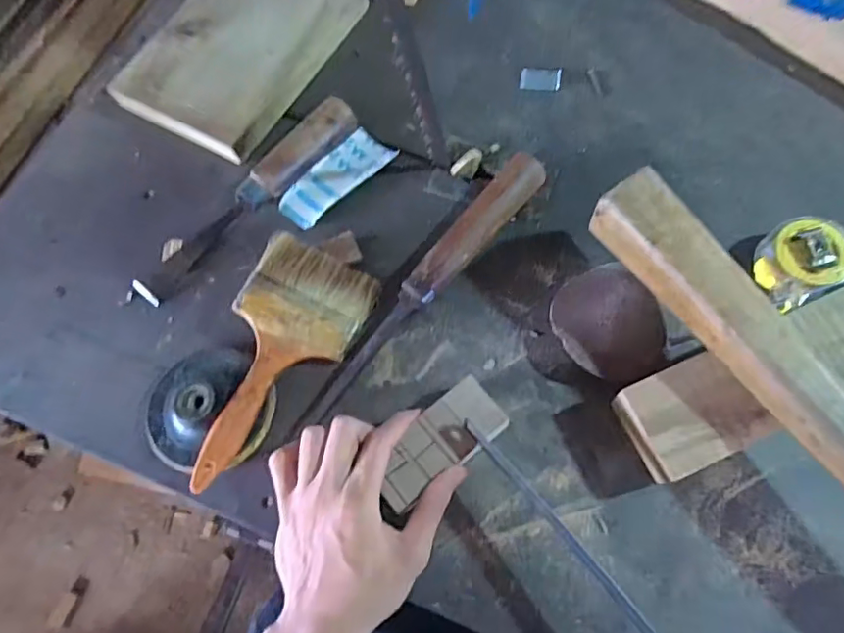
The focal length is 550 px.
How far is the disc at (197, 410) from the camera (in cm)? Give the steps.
Endpoints: (146, 411), (275, 411)
True size ≈ 9.3 cm
Apparent size = 275 − 146 = 129 px
Depth = focal length × true size ÷ apparent size = 550 × 9.3 ÷ 129 = 39.7 cm
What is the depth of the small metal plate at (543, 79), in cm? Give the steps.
Endpoints: (519, 79), (561, 80)
True size ≈ 3.9 cm
Apparent size = √((561 − 519)² + (80 − 79)²) = 42 px
Depth = focal length × true size ÷ apparent size = 550 × 3.9 ÷ 42 = 51.1 cm
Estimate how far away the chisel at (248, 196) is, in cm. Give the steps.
Endpoints: (136, 294), (349, 106)
True size ≈ 23.5 cm
Apparent size = √((349 − 136)² + (294 − 106)²) = 284 px
Depth = focal length × true size ÷ apparent size = 550 × 23.5 ÷ 284 = 45.5 cm
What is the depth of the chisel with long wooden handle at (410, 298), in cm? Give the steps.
Endpoints: (539, 161), (287, 440)
True size ≈ 29.0 cm
Apparent size = √((539 − 287)² + (440 − 161)²) = 376 px
Depth = focal length × true size ÷ apparent size = 550 × 29.0 ÷ 376 = 42.4 cm
